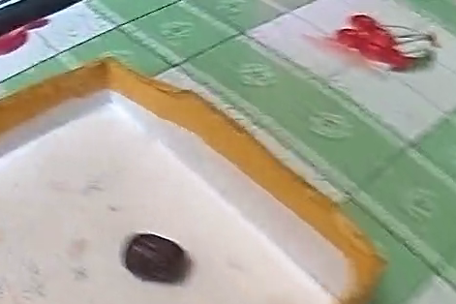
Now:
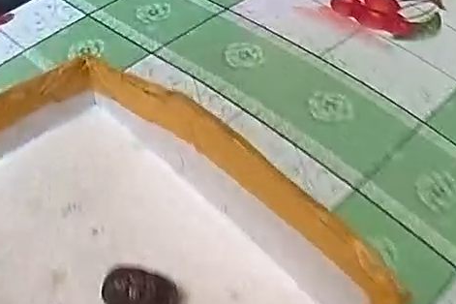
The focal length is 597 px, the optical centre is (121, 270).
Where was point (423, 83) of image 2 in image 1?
[413, 111]
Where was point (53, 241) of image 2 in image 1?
[84, 220]
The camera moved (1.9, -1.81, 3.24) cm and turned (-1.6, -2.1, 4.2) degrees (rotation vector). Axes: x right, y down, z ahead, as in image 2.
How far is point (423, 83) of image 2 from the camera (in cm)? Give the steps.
Match in image 1: (413, 111)
Lens distortion: too large to triangulate
Depth ≈ 27.4 cm
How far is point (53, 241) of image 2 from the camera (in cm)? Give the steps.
Match in image 1: (84, 220)
Lens distortion: small
With the camera's turn undone = (84, 220) rotated by (1.6, 2.1, -4.2) degrees = (102, 205)
Shift in x = 102 - 53 = 49 px
Pixels from centre = 102 - 121 = -19 px
Depth = (focal length · move right - pixels from centre · move ahead) / shift = (597 · 1.9 - (-19) · 3.24) / 49 = (1134.3 - (-61.56)) / 49 = 1195.86 / 49 = 24.4 cm
